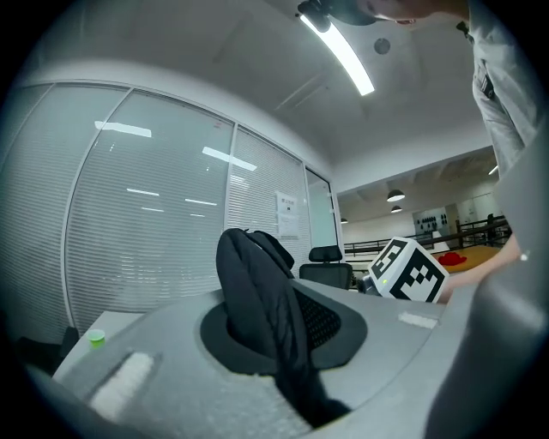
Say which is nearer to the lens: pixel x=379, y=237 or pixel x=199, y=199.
pixel x=199, y=199

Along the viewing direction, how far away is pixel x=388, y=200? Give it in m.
2.98

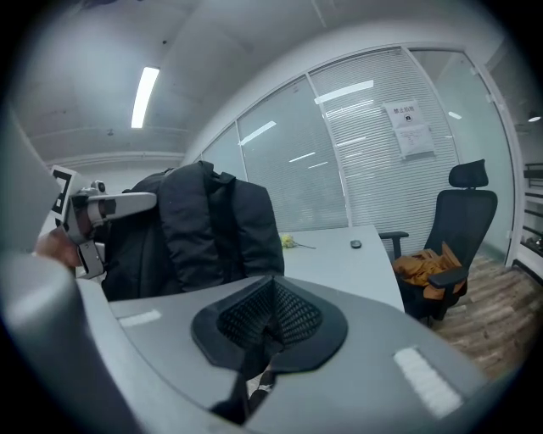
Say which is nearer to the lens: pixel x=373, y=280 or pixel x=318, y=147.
pixel x=373, y=280

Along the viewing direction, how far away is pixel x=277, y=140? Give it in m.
1.29

